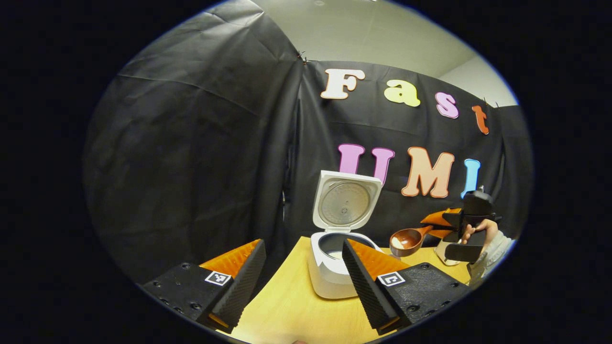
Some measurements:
<question>If I'm looking through this camera, how far away is point (302, 180), in centimetres?</question>
<answer>90.4 cm.</answer>
<question>is there a rice cooker here
True or false?</question>
<answer>True.</answer>
<question>How far away does point (411, 156) sit from the point where this was shot, in centimetres?</question>
<answer>73.1 cm.</answer>
